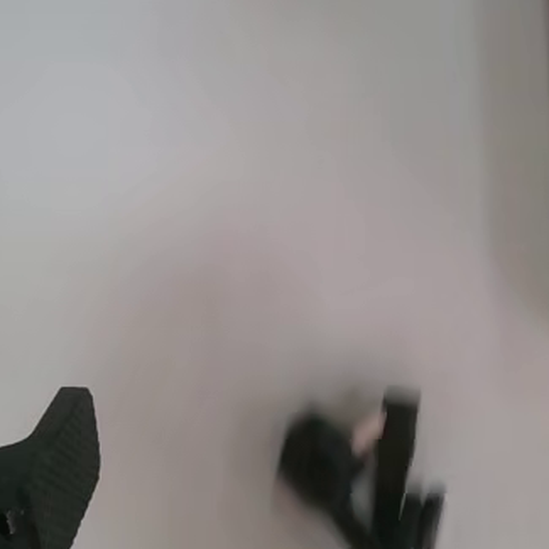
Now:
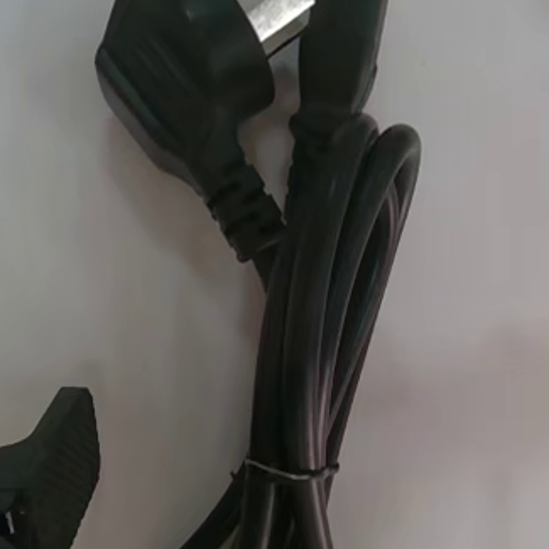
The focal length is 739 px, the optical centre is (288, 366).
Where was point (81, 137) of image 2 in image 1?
[266, 513]
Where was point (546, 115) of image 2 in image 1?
[521, 469]
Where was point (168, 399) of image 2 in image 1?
out of view
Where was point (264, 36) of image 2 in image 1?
[363, 455]
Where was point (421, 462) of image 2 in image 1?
out of view
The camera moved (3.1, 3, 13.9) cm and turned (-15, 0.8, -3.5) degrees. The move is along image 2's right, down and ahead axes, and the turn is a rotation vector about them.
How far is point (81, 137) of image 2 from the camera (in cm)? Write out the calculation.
In image 1: (266, 513)
Lens distortion: small
With the camera's turn undone = (266, 513) rotated by (15, -0.8, 3.5) degrees = (253, 316)
Parallax in y = 316 - 137 = 179 px
Pixels from centre = 316 - 366 = -50 px
Depth = (focal length · move down - pixels from centre · move ahead) / parallax = (739 · 3 - (-50) · 13.9) / 179 = (2217 - (-695)) / 179 = 2912 / 179 = 16.3 cm
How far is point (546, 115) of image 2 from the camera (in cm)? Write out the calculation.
In image 1: (521, 469)
Lens distortion: small
With the camera's turn undone = (521, 469) rotated by (15, -0.8, 3.5) degrees = (508, 288)
Parallax in y = 288 - 115 = 173 px
Pixels from centre = 288 - 366 = -78 px
Depth = (focal length · move down - pixels from centre · move ahead) / parallax = (739 · 3 - (-78) · 13.9) / 173 = (2217 - (-1084.2)) / 173 = 3301.2 / 173 = 19.1 cm
